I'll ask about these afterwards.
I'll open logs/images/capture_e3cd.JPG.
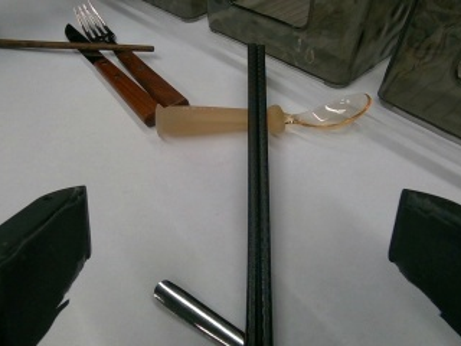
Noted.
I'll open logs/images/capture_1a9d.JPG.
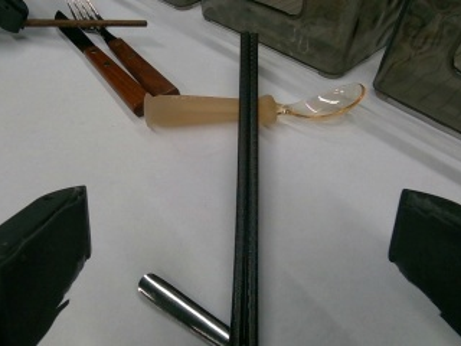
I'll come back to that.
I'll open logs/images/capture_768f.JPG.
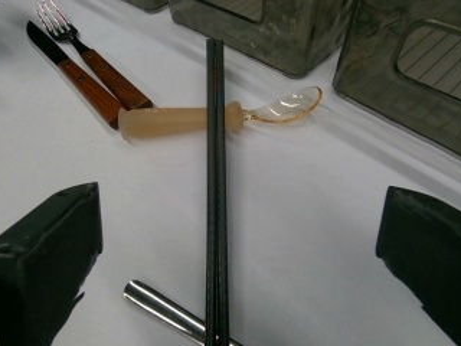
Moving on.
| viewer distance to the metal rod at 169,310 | 14.0 cm |
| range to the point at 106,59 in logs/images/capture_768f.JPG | 26.3 cm |
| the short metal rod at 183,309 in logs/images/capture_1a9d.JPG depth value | 12.3 cm |
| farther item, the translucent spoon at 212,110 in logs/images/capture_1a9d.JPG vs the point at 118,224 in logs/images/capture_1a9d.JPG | The translucent spoon at 212,110 in logs/images/capture_1a9d.JPG |
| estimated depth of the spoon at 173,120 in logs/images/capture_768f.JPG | 19.7 cm |
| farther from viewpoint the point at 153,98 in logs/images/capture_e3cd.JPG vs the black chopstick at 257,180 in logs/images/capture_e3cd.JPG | The point at 153,98 in logs/images/capture_e3cd.JPG |
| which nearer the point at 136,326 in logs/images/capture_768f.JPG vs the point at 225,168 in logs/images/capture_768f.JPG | The point at 136,326 in logs/images/capture_768f.JPG |
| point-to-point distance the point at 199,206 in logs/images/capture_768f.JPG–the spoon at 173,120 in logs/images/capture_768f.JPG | 6.1 cm |
